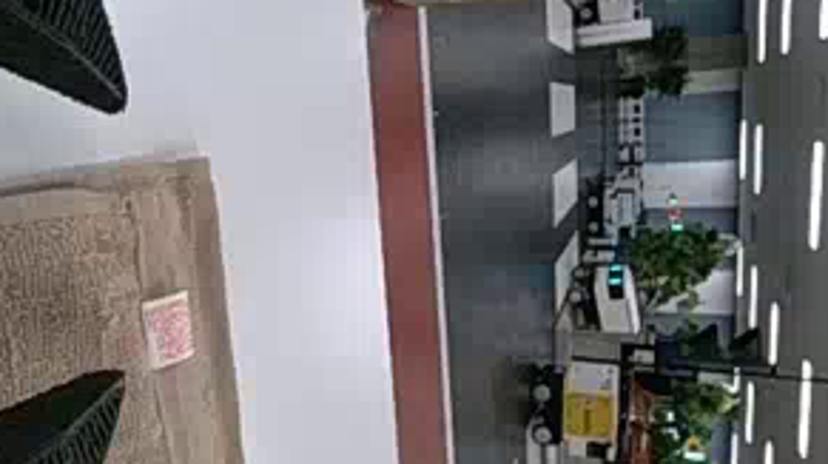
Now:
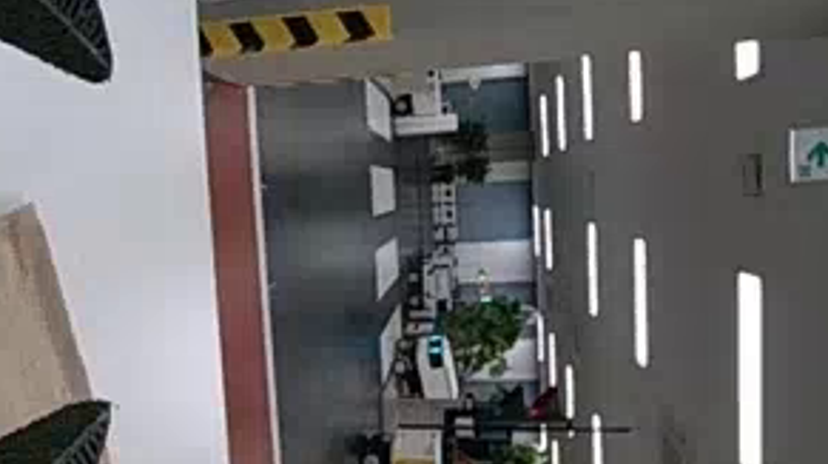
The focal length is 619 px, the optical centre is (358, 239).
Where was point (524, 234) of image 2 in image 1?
[728, 154]
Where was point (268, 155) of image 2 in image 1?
[439, 78]
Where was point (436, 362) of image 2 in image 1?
[616, 294]
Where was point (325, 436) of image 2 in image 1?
[494, 364]
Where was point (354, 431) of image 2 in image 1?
[524, 360]
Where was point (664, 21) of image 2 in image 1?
out of view
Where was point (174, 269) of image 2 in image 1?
[335, 257]
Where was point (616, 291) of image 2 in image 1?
out of view
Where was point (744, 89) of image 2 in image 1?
out of view
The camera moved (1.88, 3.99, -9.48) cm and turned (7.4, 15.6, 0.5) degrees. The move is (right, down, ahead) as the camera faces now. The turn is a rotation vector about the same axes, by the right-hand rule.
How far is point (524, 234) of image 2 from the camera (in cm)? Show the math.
Same point in image 1: (728, 154)
Lens distortion: small
With the camera's turn undone = (728, 154) rotated by (-7.4, -15.6, -0.5) degrees = (524, 238)
Parallax in y = 238 - 234 = 4 px, too small to triangulate
Estimated depth ≈ 1165.9 cm
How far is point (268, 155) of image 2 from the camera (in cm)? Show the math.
Same point in image 1: (439, 78)
Lens distortion: small
With the camera's turn undone = (439, 78) rotated by (-7.4, -15.6, -0.5) degrees = (268, 161)
Parallax in y = 161 - 155 = 6 px, too small to triangulate
Estimated depth ≈ 342.4 cm
